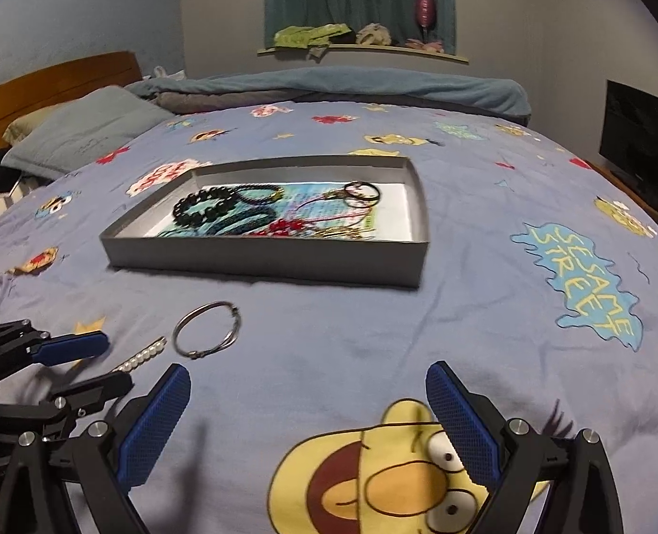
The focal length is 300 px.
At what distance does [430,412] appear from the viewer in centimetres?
12.1

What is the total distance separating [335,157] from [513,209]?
0.722 feet

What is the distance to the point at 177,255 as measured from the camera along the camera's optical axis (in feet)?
0.699

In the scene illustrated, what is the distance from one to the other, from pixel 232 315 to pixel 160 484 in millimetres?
114

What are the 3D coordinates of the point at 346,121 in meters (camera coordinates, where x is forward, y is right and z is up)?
(0.714, 0.052, 0.388)

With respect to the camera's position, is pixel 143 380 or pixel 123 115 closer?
pixel 143 380

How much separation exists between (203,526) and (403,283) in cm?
18.3

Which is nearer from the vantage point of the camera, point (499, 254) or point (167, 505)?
point (167, 505)

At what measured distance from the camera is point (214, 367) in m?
0.147

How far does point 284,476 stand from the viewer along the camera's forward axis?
102mm

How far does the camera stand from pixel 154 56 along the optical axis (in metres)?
1.437

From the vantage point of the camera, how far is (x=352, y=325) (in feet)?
0.546

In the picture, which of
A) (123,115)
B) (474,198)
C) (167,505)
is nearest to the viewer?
(167,505)

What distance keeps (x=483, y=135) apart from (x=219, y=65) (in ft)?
7.368

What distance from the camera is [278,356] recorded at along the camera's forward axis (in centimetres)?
15.1

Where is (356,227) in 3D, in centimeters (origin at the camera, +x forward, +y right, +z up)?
(26.1, 2.5, 3.6)

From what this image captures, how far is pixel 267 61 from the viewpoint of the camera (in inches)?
74.05

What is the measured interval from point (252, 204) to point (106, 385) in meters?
0.245

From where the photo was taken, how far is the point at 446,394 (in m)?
0.092

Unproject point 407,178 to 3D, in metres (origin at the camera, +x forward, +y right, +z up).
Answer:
(0.319, 0.091, 0.101)

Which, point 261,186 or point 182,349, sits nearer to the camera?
point 182,349

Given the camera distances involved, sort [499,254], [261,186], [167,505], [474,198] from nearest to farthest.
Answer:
[167,505]
[499,254]
[474,198]
[261,186]

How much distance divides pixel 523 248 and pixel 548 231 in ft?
0.209
